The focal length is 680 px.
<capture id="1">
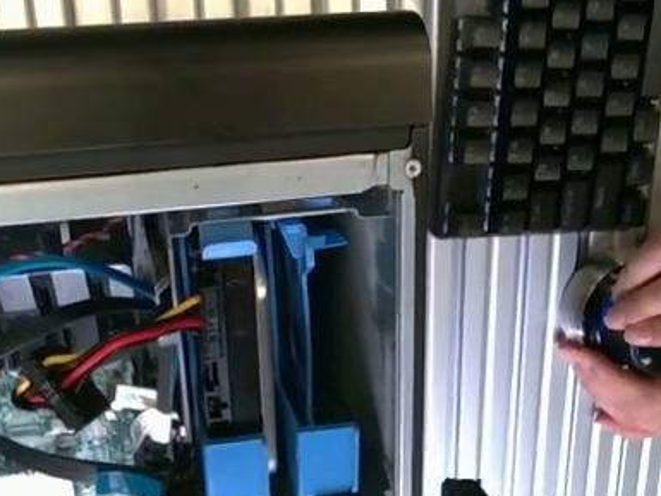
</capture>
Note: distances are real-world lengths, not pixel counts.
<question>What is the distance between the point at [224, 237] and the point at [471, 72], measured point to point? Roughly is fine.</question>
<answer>7 in</answer>
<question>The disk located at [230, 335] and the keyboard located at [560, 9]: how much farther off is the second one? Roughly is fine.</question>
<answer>5 in</answer>
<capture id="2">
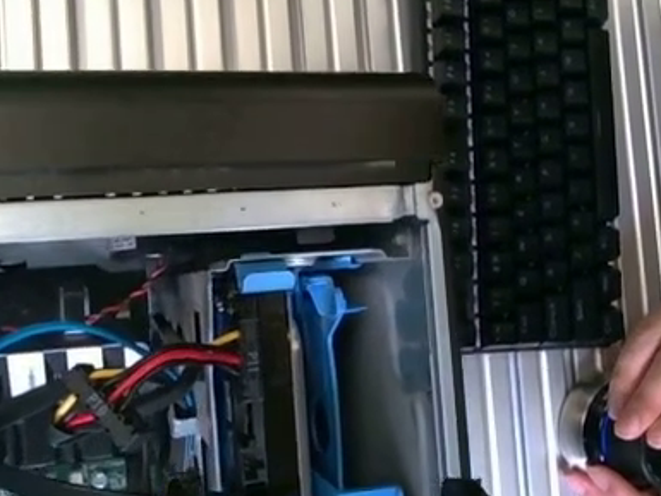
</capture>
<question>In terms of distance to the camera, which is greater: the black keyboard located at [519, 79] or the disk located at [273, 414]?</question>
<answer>The black keyboard</answer>
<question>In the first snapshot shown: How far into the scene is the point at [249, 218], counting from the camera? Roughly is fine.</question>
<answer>8 in</answer>
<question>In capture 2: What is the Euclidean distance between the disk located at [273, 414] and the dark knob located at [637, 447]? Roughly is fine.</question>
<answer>10 in</answer>
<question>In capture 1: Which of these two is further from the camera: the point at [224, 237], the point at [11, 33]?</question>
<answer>The point at [224, 237]</answer>
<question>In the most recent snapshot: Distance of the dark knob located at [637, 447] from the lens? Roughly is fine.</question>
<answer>15 in</answer>
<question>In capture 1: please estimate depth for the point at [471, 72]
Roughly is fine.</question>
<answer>13 in</answer>
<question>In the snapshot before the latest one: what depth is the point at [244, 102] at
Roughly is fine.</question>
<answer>7 in</answer>
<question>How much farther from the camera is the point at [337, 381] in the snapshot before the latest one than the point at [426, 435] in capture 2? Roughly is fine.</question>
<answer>2 in</answer>
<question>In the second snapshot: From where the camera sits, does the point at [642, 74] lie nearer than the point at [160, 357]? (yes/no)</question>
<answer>No</answer>
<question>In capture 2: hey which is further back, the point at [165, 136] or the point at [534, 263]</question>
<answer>The point at [534, 263]</answer>
